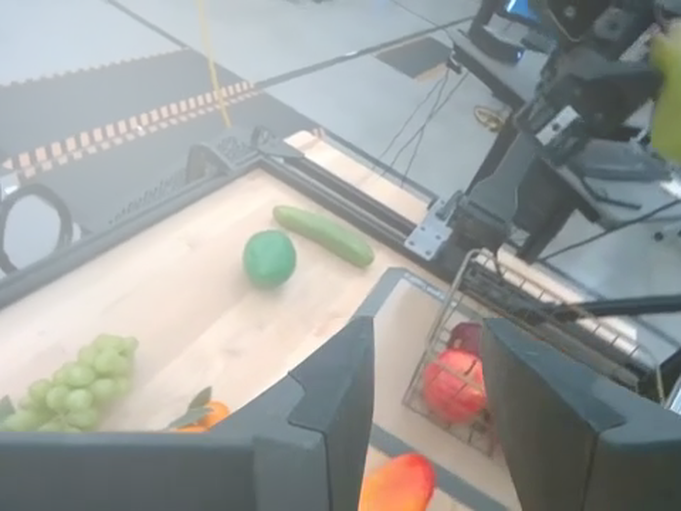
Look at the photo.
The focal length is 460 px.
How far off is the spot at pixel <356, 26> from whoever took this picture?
About 4.30 m
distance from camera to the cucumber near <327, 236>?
About 0.68 m
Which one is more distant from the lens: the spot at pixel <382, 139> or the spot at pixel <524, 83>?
The spot at pixel <382, 139>
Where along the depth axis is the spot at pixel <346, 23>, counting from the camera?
About 4.24 m
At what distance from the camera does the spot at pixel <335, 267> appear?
About 0.68 m
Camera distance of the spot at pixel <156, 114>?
About 2.27 m
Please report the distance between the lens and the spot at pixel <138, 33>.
About 2.82 m
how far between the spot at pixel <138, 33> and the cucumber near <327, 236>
About 2.75 m
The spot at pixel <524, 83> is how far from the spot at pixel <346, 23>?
About 3.46 m
